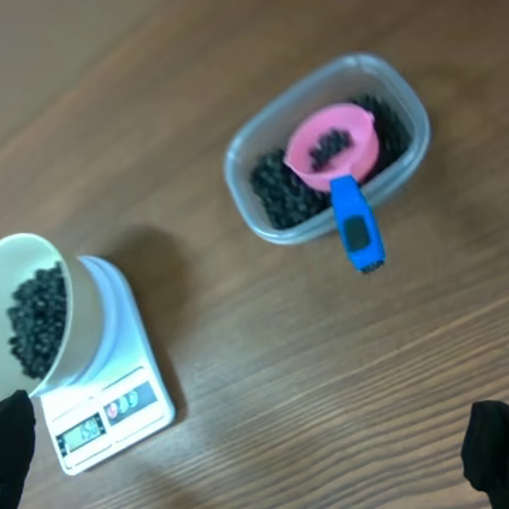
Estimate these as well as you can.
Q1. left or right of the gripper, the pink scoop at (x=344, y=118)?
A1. For the pink scoop at (x=344, y=118), it's right.

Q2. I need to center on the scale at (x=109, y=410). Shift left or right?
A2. I'd say left.

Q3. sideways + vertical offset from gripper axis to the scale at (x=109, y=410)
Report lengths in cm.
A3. It's 15.3 centimeters left and 27.0 centimeters down in the gripper's frame.

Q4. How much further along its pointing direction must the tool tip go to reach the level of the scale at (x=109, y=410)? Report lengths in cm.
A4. The scale at (x=109, y=410): 28.6 centimeters.

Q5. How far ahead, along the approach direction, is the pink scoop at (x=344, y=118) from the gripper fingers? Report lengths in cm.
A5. Around 32.8 centimeters to go.

